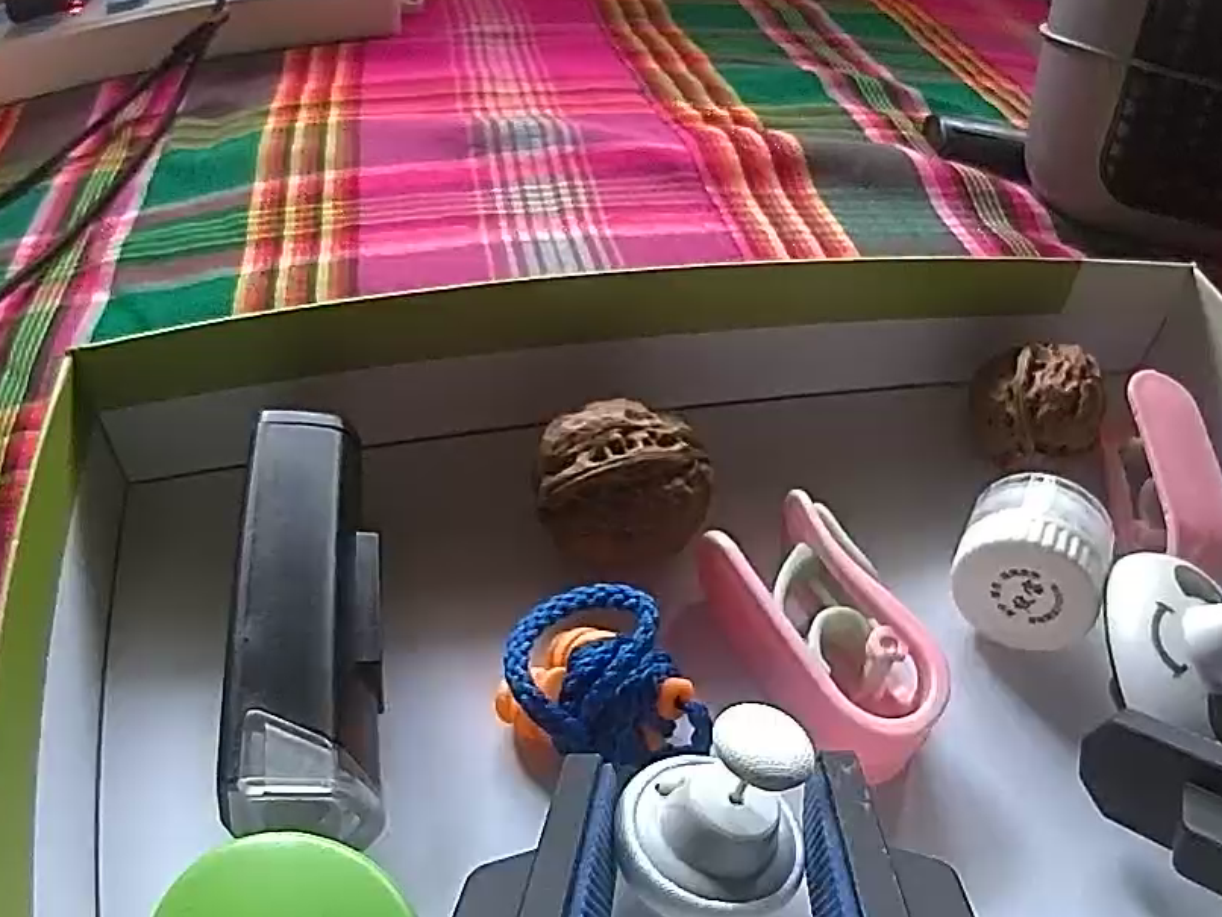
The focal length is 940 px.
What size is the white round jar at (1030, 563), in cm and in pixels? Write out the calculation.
Real size ~ 3.2 cm
Edge pixels: (1005, 648), (1058, 475)
Size in the image = sqrt((1058 - 1005)**2 + (648 - 475)**2) = 181 px
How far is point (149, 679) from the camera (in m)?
0.13
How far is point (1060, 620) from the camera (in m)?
0.15
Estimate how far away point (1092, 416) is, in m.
0.17
